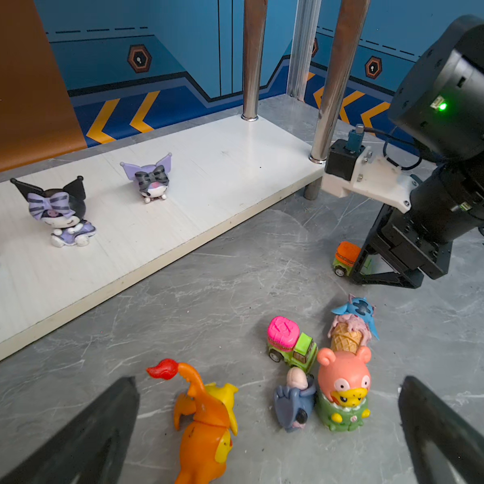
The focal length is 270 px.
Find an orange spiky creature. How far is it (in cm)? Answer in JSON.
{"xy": [206, 422], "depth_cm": 19.7}
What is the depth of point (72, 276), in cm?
23.4
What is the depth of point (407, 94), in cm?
19.6
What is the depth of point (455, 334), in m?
0.31
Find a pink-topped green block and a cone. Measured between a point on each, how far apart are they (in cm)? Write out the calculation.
Pink-topped green block: pixel (289, 341), depth: about 24.9 cm
Cone: pixel (351, 323), depth: about 26.4 cm
Offset in the image plane: about 6.3 cm
Depth offset = 26.4 - 24.9 = 1.5 cm
Straight-line distance = sqrt(offset in the image plane^2 + depth offset^2) = sqrt(6.3^2 + 1.5^2) = 6.5 cm
